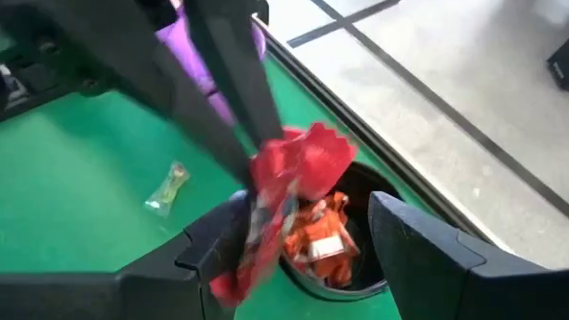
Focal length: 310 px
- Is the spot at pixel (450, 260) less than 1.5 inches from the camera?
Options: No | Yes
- No
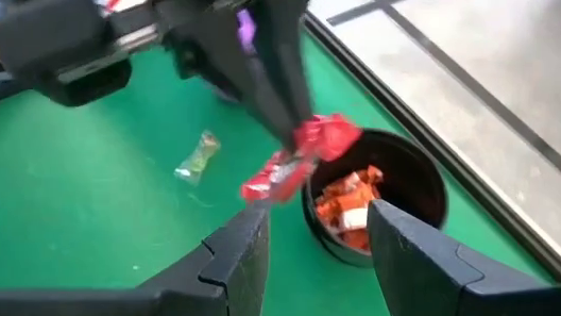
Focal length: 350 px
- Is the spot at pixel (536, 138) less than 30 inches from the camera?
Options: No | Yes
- No
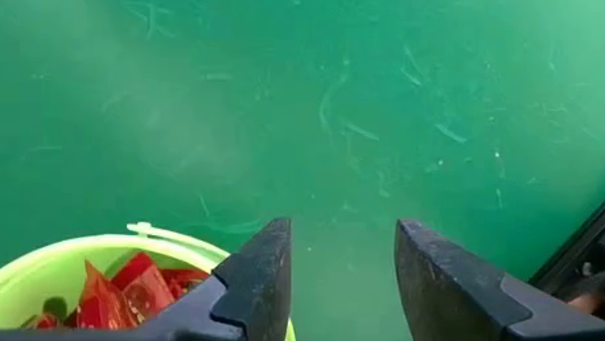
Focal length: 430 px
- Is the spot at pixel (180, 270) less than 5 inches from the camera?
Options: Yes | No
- No
